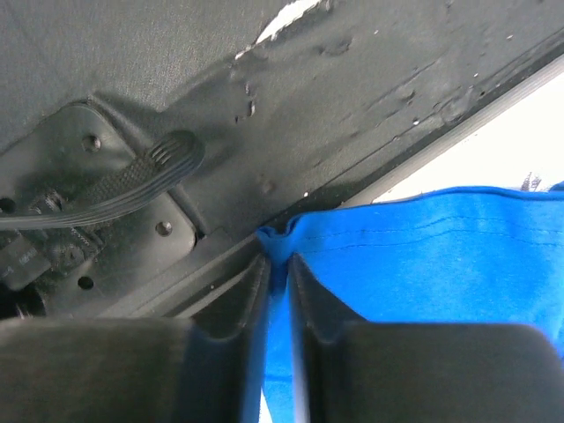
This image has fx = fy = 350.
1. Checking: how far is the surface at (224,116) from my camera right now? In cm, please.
13.0 centimeters.
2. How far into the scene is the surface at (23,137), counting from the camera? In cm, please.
12.3 centimeters.
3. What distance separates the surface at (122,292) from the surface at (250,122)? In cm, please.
8.9 centimeters.
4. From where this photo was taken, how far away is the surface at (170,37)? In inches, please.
4.7 inches.
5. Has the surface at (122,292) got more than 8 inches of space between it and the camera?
No.
